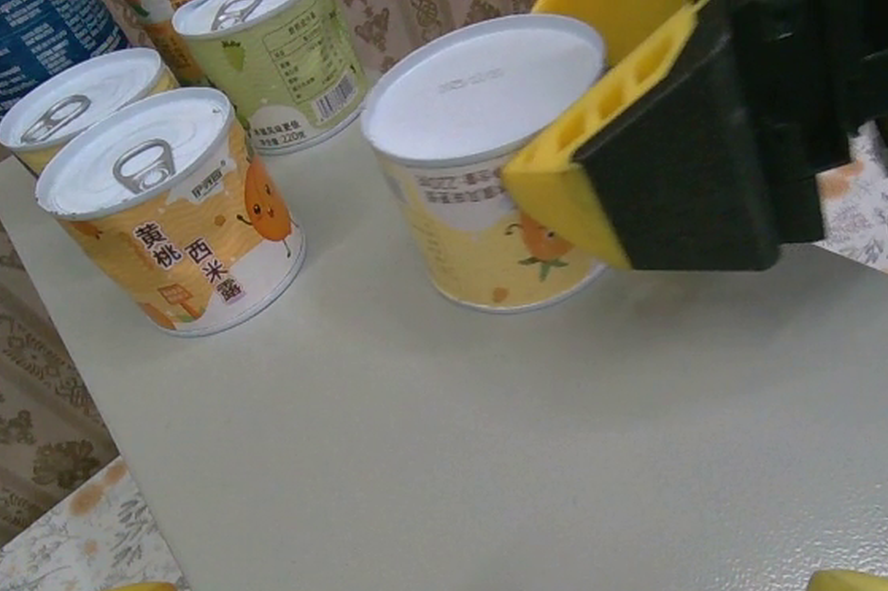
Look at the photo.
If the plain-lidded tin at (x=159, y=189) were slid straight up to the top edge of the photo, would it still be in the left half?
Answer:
yes
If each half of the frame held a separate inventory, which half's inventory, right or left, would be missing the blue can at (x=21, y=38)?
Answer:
right
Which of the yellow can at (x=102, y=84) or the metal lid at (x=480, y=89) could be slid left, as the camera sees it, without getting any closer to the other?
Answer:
the yellow can
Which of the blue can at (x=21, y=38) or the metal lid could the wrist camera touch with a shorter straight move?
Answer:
the metal lid
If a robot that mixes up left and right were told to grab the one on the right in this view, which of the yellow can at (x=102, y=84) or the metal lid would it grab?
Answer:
the yellow can
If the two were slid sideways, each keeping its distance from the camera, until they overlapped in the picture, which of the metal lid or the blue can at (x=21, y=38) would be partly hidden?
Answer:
the blue can
